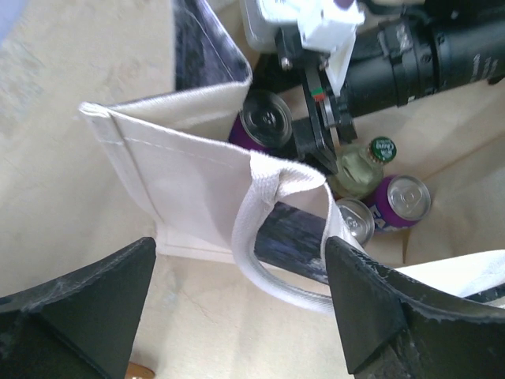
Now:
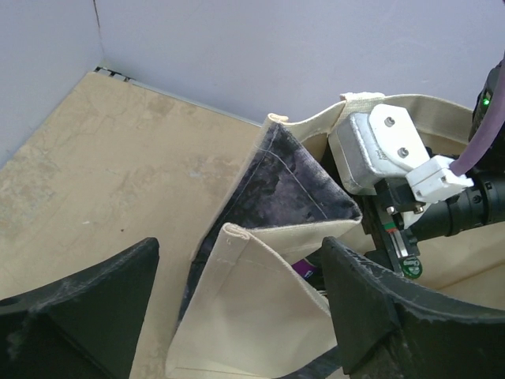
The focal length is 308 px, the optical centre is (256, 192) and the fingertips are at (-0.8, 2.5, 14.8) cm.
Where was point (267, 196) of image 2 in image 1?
[202, 69]
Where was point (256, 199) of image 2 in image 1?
[197, 75]
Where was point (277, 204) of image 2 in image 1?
[209, 77]
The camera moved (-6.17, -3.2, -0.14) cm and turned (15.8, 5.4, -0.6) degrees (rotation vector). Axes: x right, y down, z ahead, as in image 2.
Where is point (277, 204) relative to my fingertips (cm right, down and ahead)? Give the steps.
In image 1: (209, 77)
Lens distortion: small
Without the rotation = (209, 77) rotated by (-15.8, -5.4, 0.6) degrees = (183, 165)
Shift in x = 183 - 277 = -94 px
Pixels from centre = 183 - 256 = -73 px
Depth = (focal length * move right - pixels from centre * move ahead) / shift = (308 * (-6.17) - (-73) * (-0.14)) / (-94) = (-1900.36 - 10.22) / (-94) = -1910.58 / (-94) = 20.3 cm
Right of the camera = (x - centre x) * depth / focal length = (277 - 256) * 20.3 / 308 = 1.4 cm
Down from the camera = (y - centre y) * depth / focal length = (204 - 192) * 20.3 / 308 = 0.8 cm
Offset = (right, down, depth) - fingertips = (1.4, 0.8, 20.3) - (-0.8, 2.5, 14.8) = (2.2, -1.7, 5.5) cm
Is that point where the fingertips would close? no
